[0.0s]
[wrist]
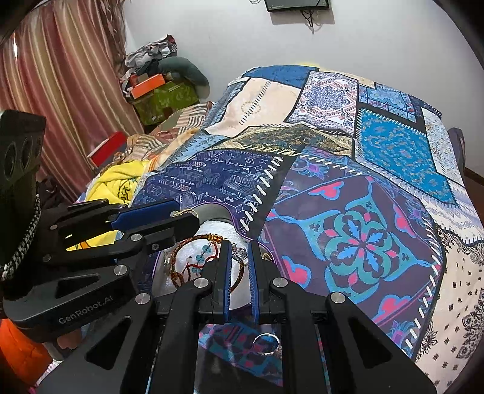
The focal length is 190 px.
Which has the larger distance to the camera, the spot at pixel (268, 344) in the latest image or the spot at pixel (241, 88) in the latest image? Probably the spot at pixel (241, 88) in the latest image.
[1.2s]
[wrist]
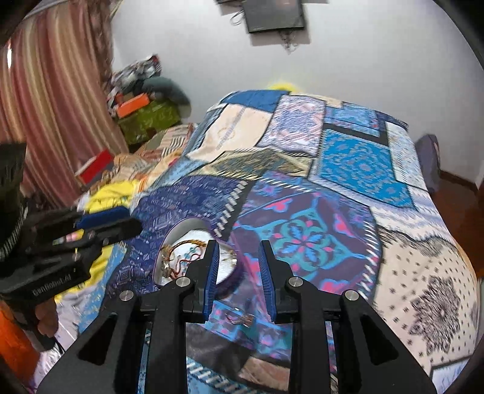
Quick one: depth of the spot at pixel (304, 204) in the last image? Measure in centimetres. Roughly 24.6 centimetres from the viewpoint.
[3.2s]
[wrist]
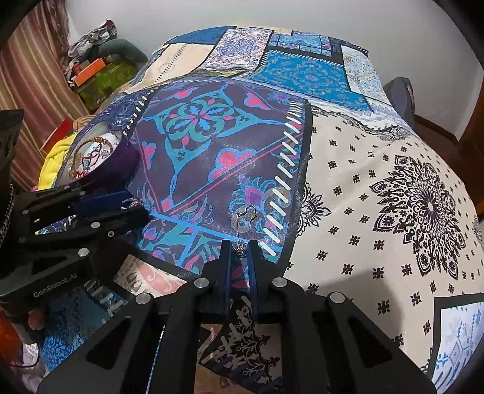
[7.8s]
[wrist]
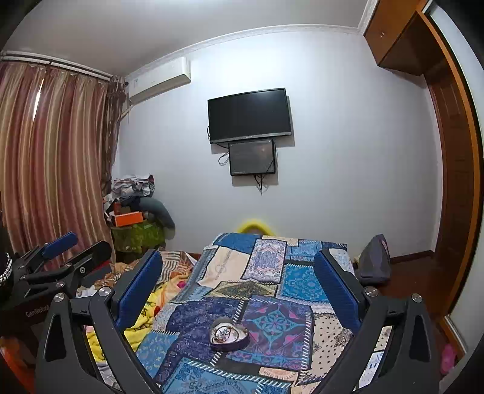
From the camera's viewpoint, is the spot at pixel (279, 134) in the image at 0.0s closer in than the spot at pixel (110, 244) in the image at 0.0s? no
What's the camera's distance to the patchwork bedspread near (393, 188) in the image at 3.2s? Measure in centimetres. I'd say 9.6 centimetres.
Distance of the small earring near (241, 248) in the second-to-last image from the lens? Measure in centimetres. Its depth is about 12.7 centimetres.
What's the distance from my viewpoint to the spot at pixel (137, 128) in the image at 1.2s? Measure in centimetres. It's 139.6 centimetres away.
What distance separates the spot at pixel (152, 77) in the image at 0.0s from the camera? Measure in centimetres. About 111.0 centimetres.
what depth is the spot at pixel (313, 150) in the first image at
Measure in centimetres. It's about 22.7 centimetres away.
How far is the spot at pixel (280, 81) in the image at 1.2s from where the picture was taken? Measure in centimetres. Close to 113.3 centimetres.
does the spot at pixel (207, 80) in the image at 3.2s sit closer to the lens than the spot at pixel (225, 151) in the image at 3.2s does no
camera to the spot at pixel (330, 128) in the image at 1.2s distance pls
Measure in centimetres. The depth is 48.8 centimetres.
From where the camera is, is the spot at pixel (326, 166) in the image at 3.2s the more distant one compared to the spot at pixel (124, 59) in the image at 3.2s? no
